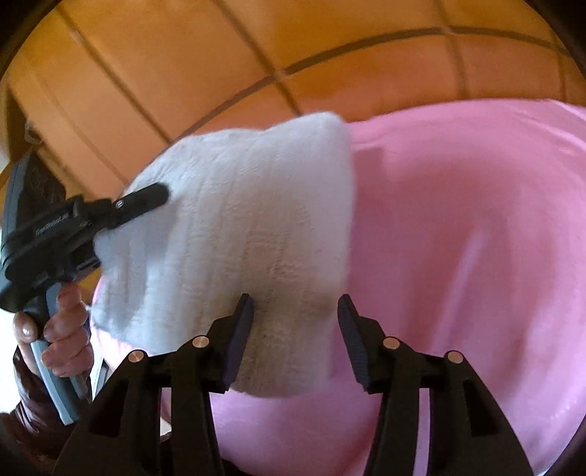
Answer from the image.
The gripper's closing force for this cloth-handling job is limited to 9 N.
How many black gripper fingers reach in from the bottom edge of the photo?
Two black gripper fingers reach in from the bottom edge.
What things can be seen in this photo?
A white cloth, a pink sheet, a brown padded panel, black gripper fingers, and part of another robot arm or gripper with a person's hand next to it are in view.
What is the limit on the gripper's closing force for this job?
9 N
Distance of the pink sheet located at 458,219 from the lens? Roughly is fine.
Roughly 18cm.
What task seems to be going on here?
A pale piece of fabric seems to be being lifted or handled over a bed, perhaps to fold it or lay it out.
